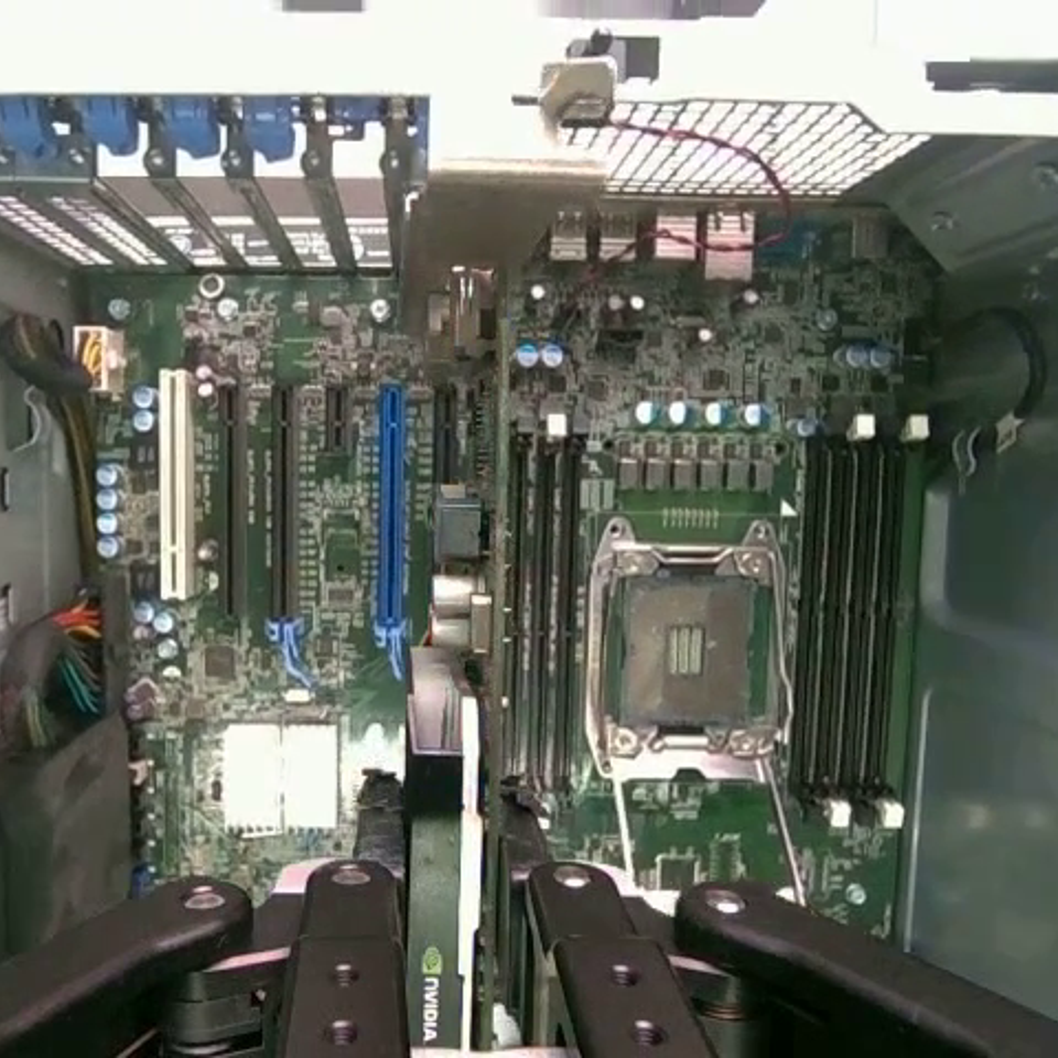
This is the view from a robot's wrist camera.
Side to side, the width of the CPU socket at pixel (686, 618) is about 3.0 inches.
